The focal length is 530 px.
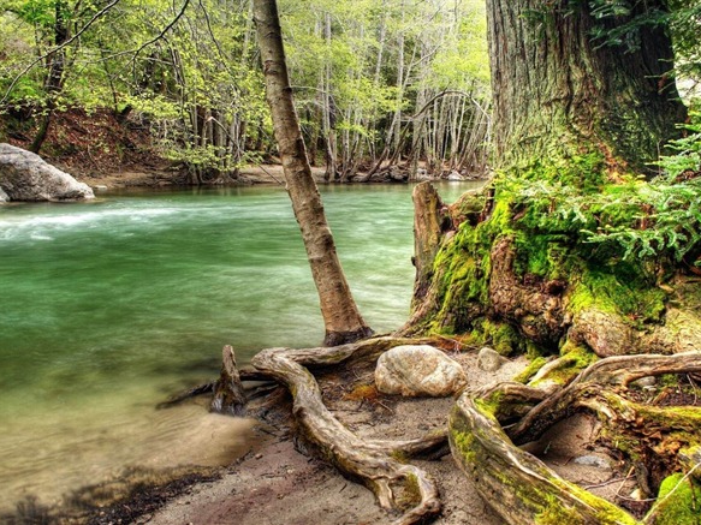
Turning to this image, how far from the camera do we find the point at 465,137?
138 feet

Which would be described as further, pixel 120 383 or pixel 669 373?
pixel 120 383

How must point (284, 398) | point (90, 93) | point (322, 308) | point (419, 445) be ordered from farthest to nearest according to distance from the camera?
point (90, 93) > point (322, 308) > point (284, 398) > point (419, 445)

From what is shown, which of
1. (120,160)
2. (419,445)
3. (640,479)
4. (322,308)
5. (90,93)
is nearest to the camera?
(640,479)

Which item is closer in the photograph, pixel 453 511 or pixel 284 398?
pixel 453 511

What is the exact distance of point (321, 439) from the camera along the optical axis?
9.95 ft

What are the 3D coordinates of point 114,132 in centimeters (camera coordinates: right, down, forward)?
(-1227, -676, 2722)

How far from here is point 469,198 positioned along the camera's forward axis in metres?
4.56

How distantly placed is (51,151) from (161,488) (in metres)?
24.6

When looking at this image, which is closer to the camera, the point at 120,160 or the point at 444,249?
the point at 444,249

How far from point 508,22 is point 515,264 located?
6.31 feet

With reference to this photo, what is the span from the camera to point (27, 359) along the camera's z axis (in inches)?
206

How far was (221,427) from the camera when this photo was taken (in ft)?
12.2

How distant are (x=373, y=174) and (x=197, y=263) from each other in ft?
71.5

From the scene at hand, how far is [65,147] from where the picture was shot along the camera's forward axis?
24.1 m

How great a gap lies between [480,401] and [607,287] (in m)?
1.25

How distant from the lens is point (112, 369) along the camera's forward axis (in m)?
4.96

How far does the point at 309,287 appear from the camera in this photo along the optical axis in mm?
8399

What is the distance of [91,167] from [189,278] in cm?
1833

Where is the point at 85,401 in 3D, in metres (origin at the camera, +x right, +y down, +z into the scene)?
(-2.14, 1.13, 4.23)

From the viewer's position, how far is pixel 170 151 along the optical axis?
2125 cm

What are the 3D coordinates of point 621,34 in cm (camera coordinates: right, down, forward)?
(181, -153, 354)

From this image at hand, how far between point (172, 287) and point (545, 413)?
694cm
